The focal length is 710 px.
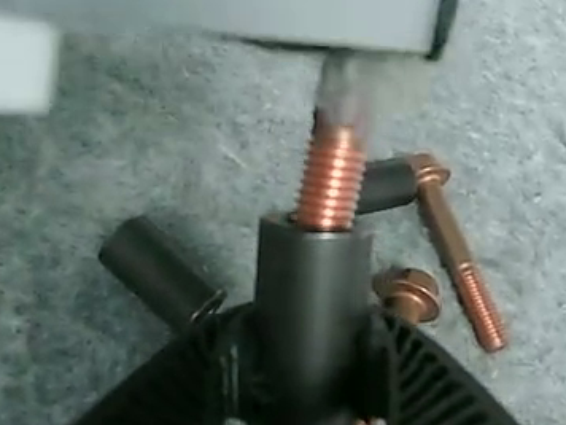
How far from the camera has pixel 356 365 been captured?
118 mm

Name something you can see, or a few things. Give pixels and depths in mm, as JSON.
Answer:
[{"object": "dark sleeve", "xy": [301, 314], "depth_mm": 113}]

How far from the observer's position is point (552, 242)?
274mm

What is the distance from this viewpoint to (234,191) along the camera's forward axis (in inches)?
9.44

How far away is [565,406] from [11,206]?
0.593 ft

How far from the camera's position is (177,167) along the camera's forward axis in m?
0.24

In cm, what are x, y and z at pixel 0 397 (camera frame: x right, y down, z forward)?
(-6.7, 4.4, 18.1)

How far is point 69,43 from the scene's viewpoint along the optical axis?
0.26m

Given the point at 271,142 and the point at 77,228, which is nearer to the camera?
the point at 77,228

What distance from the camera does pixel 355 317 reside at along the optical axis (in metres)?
0.12

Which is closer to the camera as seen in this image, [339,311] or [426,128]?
[339,311]

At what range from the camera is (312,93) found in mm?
282

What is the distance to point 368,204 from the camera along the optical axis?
242 mm

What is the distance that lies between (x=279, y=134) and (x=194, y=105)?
0.03 metres

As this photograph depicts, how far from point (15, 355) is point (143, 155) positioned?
0.250 ft

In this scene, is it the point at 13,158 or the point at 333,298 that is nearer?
the point at 333,298

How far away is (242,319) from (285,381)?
0.48 inches

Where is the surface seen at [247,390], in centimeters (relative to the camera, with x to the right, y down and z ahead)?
(-0.6, 2.8, 11.5)
